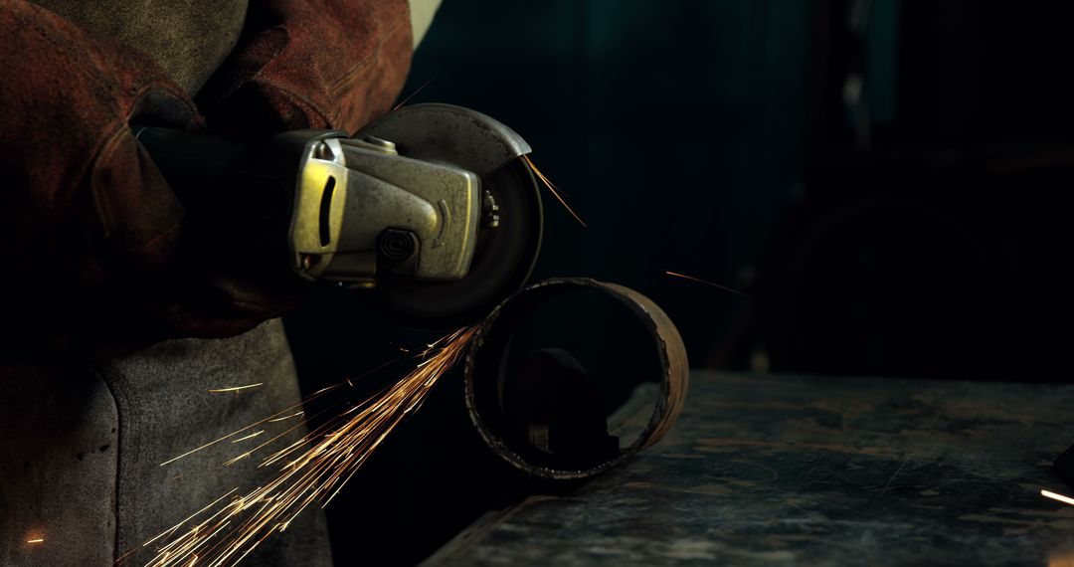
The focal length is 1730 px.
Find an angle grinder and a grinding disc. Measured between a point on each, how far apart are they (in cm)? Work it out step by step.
Angle grinder: at (375, 207), depth: about 92.8 cm
Grinding disc: at (492, 244), depth: about 103.9 cm
Offset across the image: about 6.2 cm
Depth offset = 103.9 - 92.8 = 11.1 cm
Straight-line distance = sqrt(offset across the image^2 + depth offset^2) = sqrt(6.2^2 + 11.1^2) = 12.7 cm
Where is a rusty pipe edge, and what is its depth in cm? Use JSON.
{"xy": [497, 349], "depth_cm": 107.3}
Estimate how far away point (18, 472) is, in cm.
99.2
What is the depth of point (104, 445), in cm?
103.7
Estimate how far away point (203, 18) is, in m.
1.08
